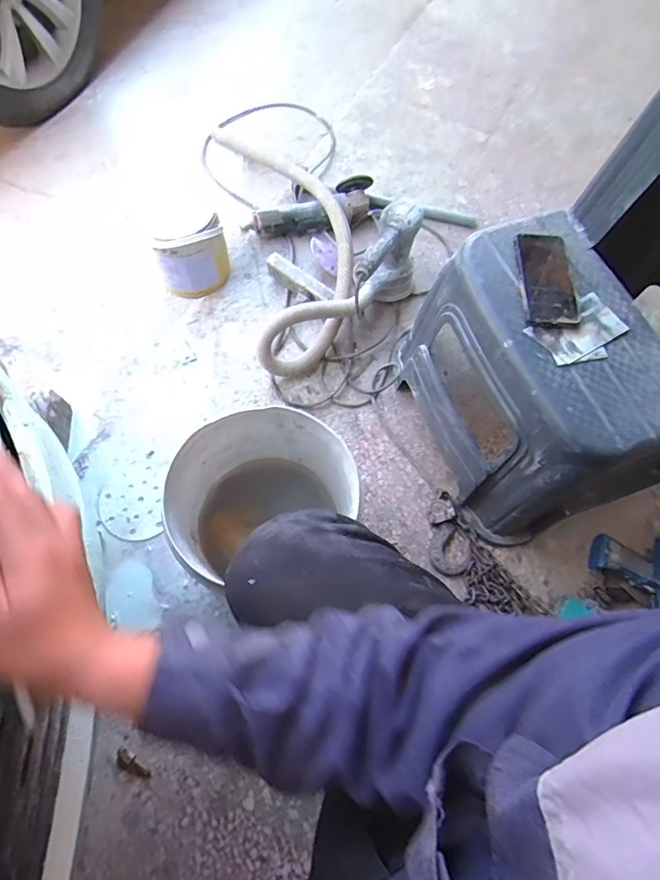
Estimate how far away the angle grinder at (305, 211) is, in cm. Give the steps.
Edge pixels: (251, 227), (373, 183)
Physical span parallel to the image plane ~ 30.0 cm
Span in pixels = sqrt((373 - 251)**2 + (227 - 183)**2) = 130 px
Focal length ~ 500 px
Depth = focal length * physical span / span in pixels = 500 * 30.0 / 130 = 115.4 cm
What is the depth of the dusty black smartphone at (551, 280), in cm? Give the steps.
Edge pixels: (539, 234), (555, 327)
Physical span parallel to the image plane ~ 13.7 cm
Span in pixels = sqrt((555 - 539)**2 + (327 - 234)**2) = 94 px
Depth = focal length * physical span / span in pixels = 500 * 13.7 / 94 = 72.9 cm
